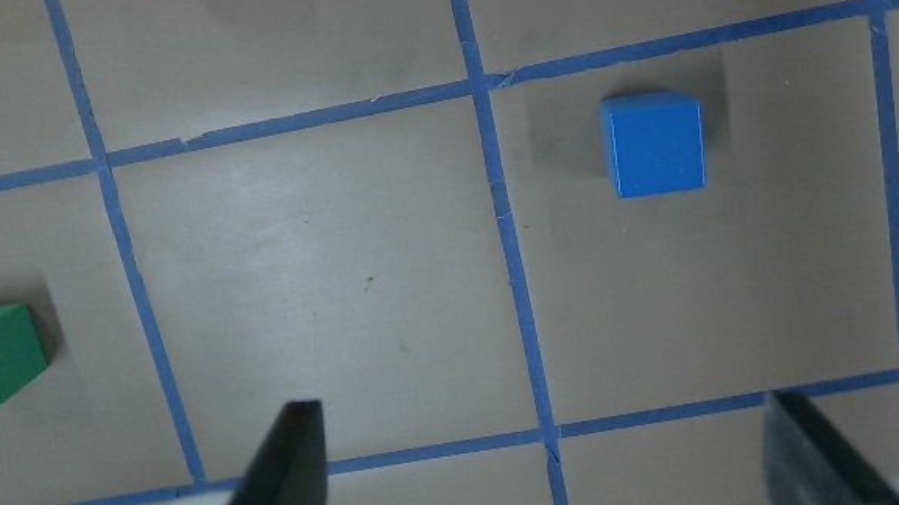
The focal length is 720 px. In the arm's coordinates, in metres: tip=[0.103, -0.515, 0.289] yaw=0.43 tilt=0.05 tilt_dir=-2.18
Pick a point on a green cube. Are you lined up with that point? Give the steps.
Green cube: pixel (13, 353)
Going straight down, the gripper lands at: (527, 179)
Gap right in the picture ≈ -0.331 m
Gap up in the picture ≈ -0.102 m
Picture right, in the arm's axes = (cos(yaw), sin(yaw)) = (cos(0.43), sin(0.43)) = (0.909, 0.417)
Picture up, in the arm's axes = (-sin(yaw), cos(yaw)) = (-0.417, 0.909)
Move = gap right × picture right + gap up × picture up = -0.331 × (0.909, 0.417) + (-0.102) × (-0.417, 0.909) = (-0.258, -0.231) m
Goal = tip + move = (0.103, -0.515) + (-0.258, -0.231) = (-0.155, -0.746) m
Distance to move = √((-0.258)² + (-0.231)²) = 0.346 m
Lined up (within 0.02 m)? 0.346 ≥ 0.02, so no
